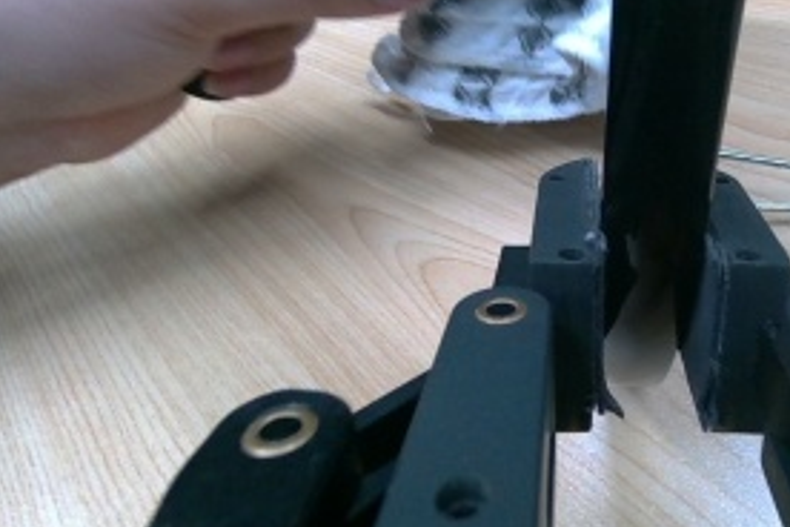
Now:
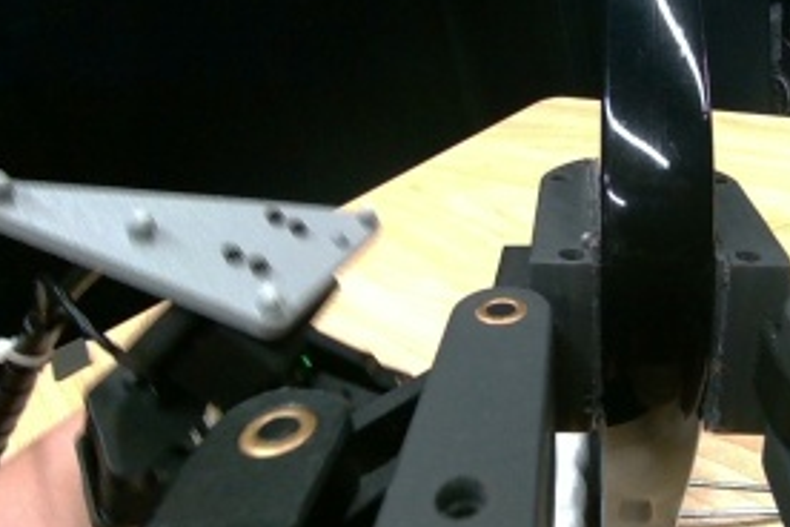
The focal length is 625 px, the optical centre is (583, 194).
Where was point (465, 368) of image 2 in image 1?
on the gripper
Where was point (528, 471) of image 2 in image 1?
on the gripper
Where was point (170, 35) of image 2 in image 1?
out of view
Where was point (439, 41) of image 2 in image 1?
out of view
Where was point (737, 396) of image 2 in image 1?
on the gripper
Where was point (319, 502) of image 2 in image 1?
on the gripper
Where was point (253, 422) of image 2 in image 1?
on the gripper
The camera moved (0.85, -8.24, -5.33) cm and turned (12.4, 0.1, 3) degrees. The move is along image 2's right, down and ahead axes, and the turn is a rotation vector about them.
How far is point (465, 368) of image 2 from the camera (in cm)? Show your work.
Same point in image 1: it moves with the camera, so can't triangulate
Depth ≈ 6.4 cm
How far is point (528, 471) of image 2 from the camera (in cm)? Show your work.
Same point in image 1: it moves with the camera, so can't triangulate
Depth ≈ 5.1 cm
